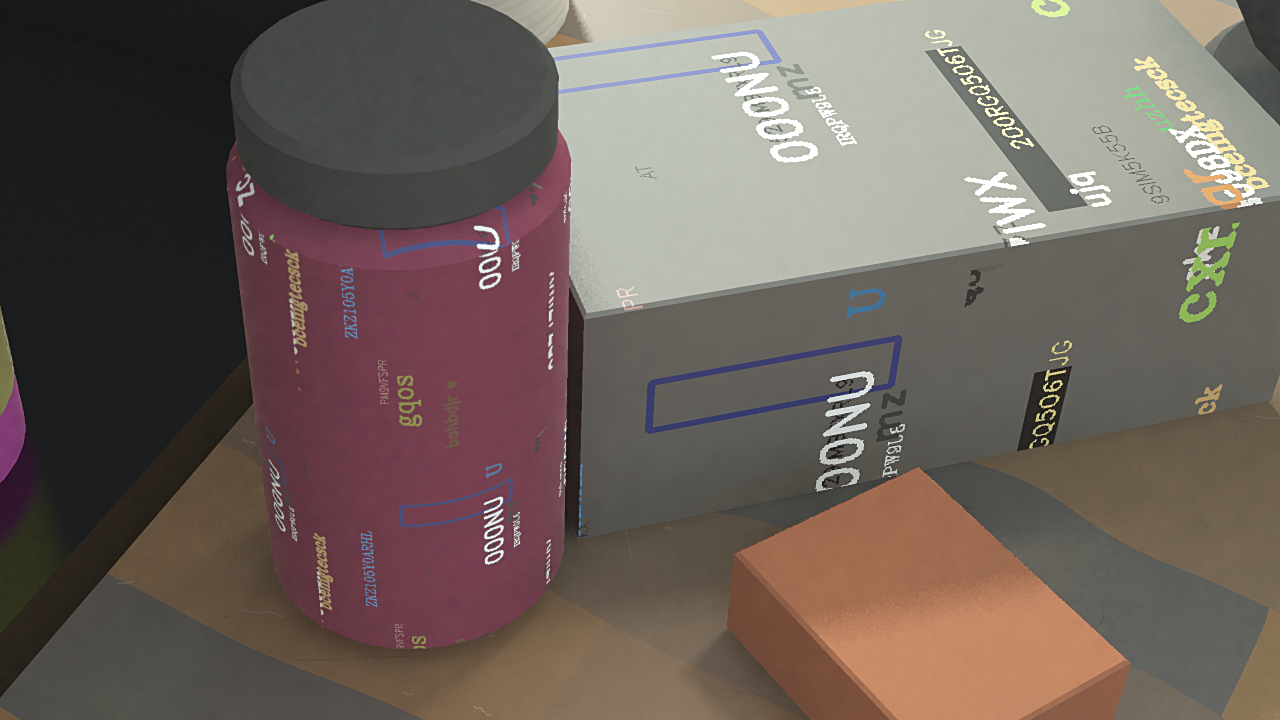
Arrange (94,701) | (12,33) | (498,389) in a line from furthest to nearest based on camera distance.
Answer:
(12,33) → (94,701) → (498,389)

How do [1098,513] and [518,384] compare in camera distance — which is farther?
[1098,513]

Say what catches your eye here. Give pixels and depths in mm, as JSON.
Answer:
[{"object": "jar", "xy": [405, 312], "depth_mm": 339}]

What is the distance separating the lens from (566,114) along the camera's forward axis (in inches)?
17.29

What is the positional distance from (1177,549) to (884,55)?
5.16 inches

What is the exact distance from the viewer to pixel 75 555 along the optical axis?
0.402 metres

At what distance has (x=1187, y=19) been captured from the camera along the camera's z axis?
0.603m

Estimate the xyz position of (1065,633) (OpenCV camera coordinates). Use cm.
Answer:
(8.2, 5.3, 38.2)

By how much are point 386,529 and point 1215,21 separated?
0.348 m

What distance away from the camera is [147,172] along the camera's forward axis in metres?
0.499

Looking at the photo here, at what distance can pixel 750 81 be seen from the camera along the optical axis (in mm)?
452

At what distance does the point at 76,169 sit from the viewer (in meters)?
0.499

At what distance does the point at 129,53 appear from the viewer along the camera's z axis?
53.8 cm

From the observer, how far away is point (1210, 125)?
44.6 cm

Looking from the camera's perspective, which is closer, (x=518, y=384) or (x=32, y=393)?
(x=518, y=384)

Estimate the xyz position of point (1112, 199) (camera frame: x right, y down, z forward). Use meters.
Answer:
(0.101, -0.034, 0.423)

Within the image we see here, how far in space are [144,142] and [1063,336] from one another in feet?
0.781

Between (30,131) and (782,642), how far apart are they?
24.8 cm
